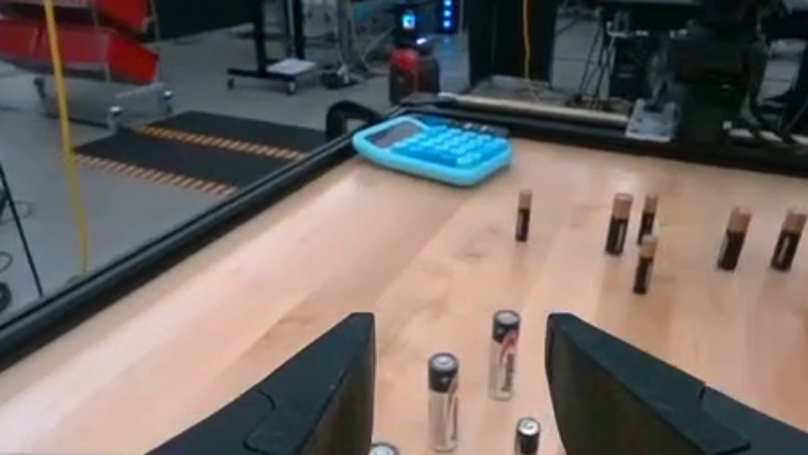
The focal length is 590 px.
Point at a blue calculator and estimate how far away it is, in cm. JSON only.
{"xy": [448, 150], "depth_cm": 60.7}
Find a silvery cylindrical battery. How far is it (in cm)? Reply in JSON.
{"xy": [444, 363], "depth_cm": 26.8}
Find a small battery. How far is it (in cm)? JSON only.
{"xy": [505, 325], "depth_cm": 30.0}
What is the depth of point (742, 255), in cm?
47.3
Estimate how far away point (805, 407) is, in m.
0.317
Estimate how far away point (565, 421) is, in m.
0.096
